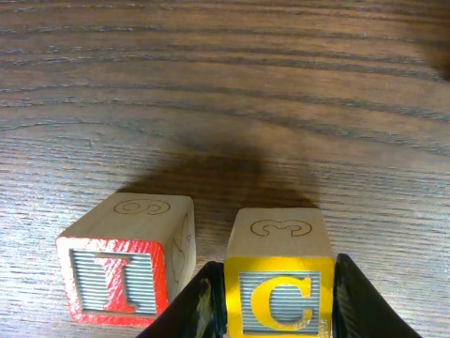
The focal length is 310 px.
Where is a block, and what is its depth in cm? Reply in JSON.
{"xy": [280, 253], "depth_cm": 8.3}
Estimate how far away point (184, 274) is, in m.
0.101
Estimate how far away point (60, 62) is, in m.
0.096
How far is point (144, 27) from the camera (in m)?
0.092
